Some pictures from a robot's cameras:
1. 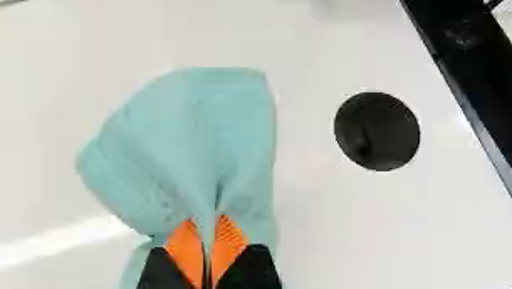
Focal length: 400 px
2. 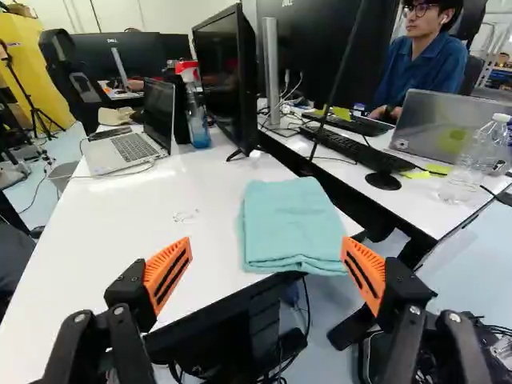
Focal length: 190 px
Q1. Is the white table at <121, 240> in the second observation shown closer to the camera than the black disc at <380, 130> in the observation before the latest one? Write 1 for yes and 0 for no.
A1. 1

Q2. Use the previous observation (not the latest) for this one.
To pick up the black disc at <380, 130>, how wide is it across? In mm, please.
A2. 90 mm.

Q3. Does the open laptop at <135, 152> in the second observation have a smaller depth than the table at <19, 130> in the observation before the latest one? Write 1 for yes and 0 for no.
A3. 0

